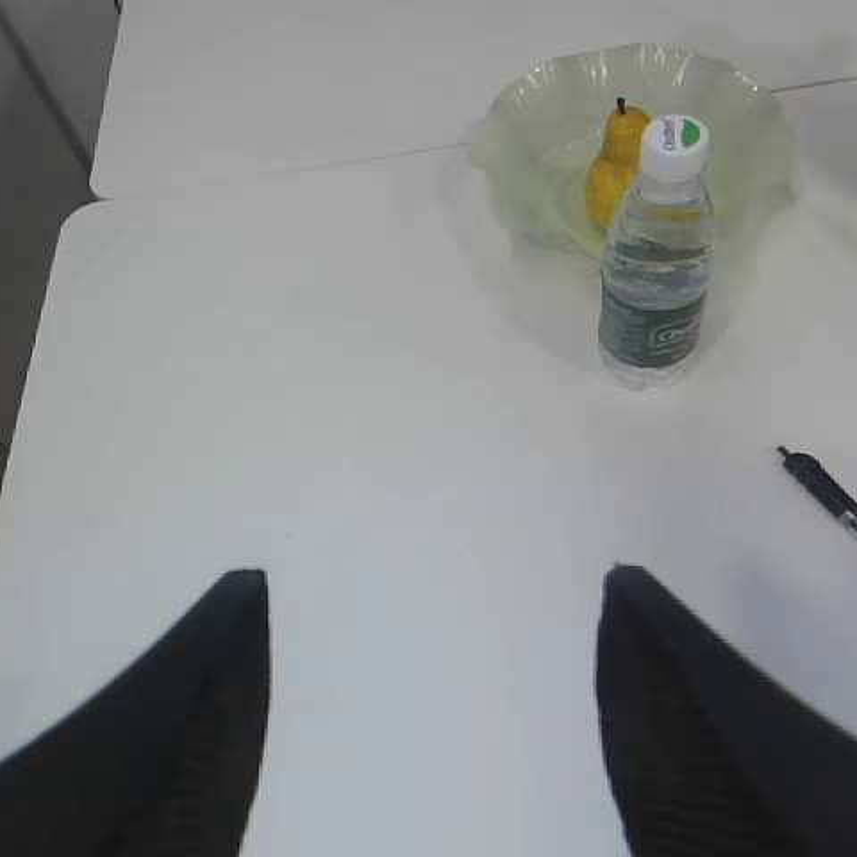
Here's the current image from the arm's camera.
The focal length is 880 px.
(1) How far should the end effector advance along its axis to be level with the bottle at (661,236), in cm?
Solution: About 35.6 centimetres
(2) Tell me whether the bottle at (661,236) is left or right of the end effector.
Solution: Right
